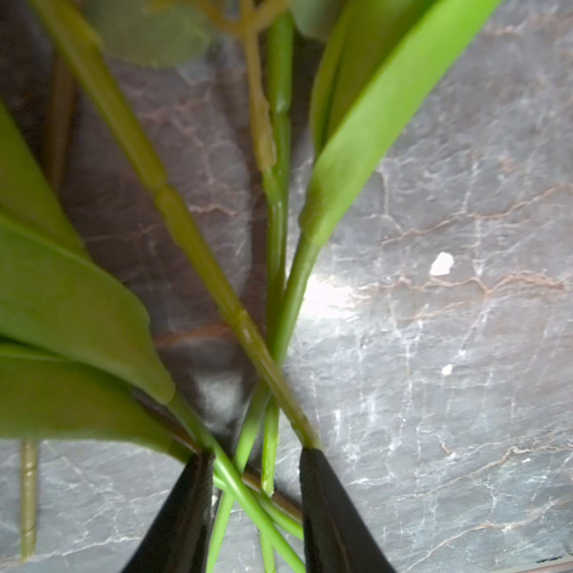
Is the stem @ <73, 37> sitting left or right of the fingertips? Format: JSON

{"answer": "left"}

